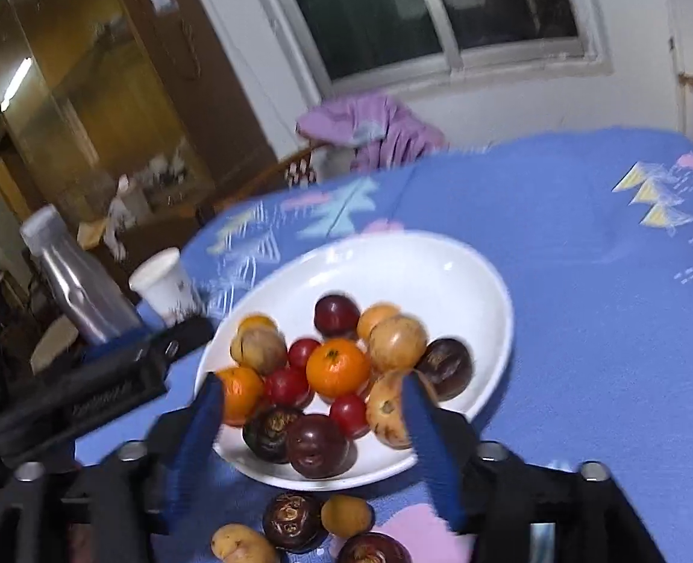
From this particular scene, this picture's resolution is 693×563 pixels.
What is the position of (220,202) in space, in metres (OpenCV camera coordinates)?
(-0.383, -0.242, 1.072)

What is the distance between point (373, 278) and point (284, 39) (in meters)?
1.284

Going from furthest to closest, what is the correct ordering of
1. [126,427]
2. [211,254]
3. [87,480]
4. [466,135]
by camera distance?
[466,135], [211,254], [126,427], [87,480]

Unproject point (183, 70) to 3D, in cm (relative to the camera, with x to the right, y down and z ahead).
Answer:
(-53.5, -71.8, 101.9)

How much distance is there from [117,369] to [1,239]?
459.3cm

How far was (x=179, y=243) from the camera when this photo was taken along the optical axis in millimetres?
1170

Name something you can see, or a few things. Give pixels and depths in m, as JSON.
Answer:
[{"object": "plate", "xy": [407, 260], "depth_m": 0.348}]

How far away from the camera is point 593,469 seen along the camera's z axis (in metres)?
0.064

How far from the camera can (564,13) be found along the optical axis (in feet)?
2.953

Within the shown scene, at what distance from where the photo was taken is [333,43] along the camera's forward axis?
1281mm

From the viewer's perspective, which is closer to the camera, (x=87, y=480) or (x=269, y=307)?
(x=87, y=480)

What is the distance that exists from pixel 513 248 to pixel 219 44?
54.96 inches

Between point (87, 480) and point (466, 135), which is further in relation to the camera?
point (466, 135)

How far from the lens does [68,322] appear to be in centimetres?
148.5

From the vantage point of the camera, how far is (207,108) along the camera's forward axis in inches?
44.81

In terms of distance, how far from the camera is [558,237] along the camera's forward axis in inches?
12.81

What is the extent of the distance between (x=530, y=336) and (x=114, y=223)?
1510 millimetres

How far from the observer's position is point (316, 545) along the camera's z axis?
0.185 m
